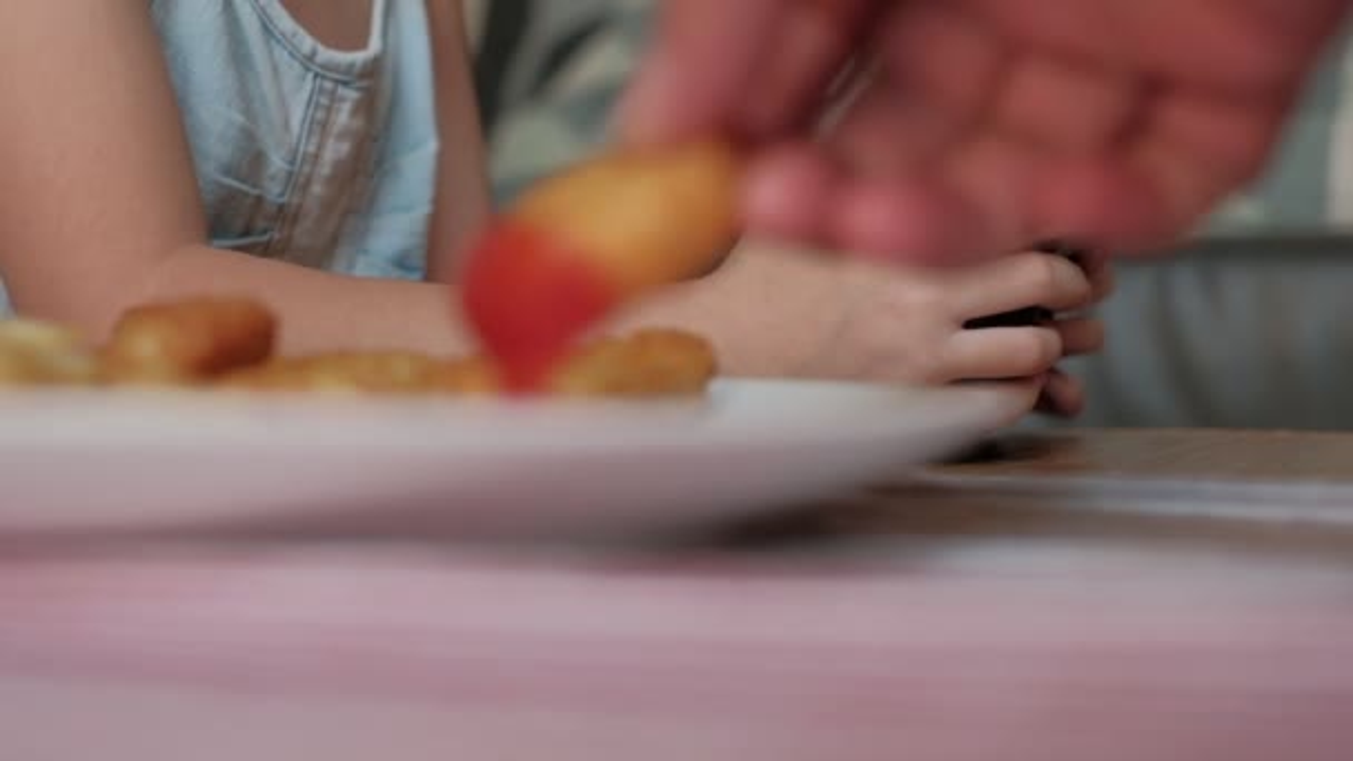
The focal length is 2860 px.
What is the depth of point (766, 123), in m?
0.550
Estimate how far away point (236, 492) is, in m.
0.493
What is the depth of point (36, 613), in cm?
47.8
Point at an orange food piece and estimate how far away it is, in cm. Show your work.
Location: (597, 248)
Edge pixels: (475, 328), (737, 156)
Apparent span = sqrt((737 - 475)**2 + (328 - 156)**2) = 313 px
Physical span ~ 5.5 cm
Distance from the camera = focal length * physical span / apparent span = 2860 * 5.5 / 313 = 50.3 cm
